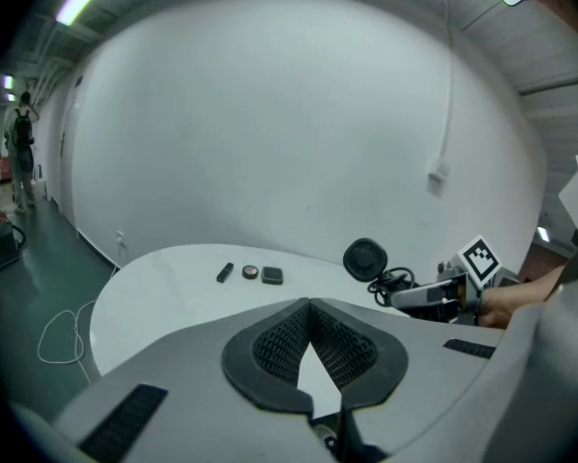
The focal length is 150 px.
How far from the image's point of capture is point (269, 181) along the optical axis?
59.9 cm

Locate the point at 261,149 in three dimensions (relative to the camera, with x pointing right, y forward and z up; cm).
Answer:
(-11.4, 56.4, 32.7)

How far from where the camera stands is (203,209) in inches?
26.41

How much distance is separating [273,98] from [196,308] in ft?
2.457

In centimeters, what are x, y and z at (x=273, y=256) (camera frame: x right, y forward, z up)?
(-6.1, 60.7, -10.1)

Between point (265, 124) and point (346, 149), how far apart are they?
339mm

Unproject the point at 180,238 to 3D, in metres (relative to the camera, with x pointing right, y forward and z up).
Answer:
(-0.587, 0.739, -0.042)

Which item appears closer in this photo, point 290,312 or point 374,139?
point 290,312

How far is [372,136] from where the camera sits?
49.4cm

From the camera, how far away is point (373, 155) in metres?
0.518

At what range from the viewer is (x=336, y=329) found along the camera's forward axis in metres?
0.079

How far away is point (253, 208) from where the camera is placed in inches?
25.27

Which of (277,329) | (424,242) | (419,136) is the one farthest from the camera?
(424,242)

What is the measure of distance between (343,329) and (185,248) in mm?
571

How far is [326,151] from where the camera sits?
53.9 centimetres

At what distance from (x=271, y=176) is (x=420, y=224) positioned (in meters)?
0.721

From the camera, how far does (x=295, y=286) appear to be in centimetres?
47.3

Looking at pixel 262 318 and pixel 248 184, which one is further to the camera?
pixel 248 184

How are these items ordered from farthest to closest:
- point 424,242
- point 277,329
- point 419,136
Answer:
point 424,242 → point 419,136 → point 277,329

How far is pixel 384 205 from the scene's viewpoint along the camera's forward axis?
574 mm

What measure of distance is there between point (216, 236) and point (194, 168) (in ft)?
1.091

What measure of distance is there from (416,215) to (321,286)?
1.802ft
